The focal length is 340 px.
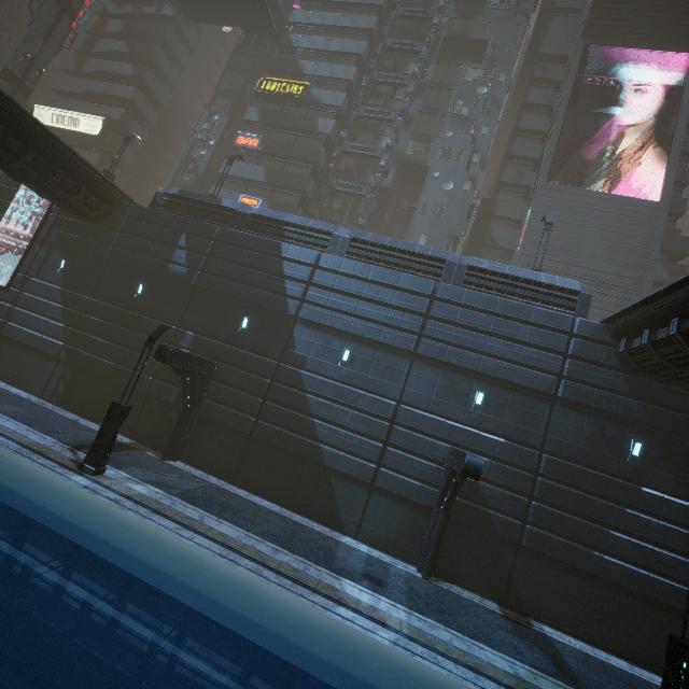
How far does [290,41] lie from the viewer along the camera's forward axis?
34094 mm

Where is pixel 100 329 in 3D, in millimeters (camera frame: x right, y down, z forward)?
(-13139, -783, 18562)

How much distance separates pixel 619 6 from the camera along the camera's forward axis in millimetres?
28875

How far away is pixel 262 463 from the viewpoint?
1577cm

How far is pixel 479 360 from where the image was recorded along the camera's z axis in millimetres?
15039

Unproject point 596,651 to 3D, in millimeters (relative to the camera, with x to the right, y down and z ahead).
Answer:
(8805, 10720, 12016)

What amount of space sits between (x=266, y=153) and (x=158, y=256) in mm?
18213

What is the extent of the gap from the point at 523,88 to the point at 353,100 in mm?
20794

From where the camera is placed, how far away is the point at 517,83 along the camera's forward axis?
1529 inches

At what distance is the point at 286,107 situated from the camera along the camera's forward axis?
107 ft

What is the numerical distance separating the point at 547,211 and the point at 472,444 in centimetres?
2260

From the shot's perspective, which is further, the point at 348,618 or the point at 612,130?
the point at 612,130

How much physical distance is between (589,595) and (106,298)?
26.1m

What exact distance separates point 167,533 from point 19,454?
241 inches

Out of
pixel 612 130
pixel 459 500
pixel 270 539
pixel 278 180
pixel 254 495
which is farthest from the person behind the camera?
pixel 612 130

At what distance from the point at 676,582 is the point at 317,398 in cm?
1485

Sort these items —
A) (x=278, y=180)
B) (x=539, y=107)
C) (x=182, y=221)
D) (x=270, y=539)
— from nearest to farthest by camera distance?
(x=270, y=539) → (x=182, y=221) → (x=278, y=180) → (x=539, y=107)

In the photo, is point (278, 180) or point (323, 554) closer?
point (323, 554)

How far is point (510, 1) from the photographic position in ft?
114

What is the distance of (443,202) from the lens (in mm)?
30797

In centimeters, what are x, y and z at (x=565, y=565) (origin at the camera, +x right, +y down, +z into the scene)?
(838, 838, 1305)

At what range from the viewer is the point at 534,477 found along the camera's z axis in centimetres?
1375

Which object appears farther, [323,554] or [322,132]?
[322,132]
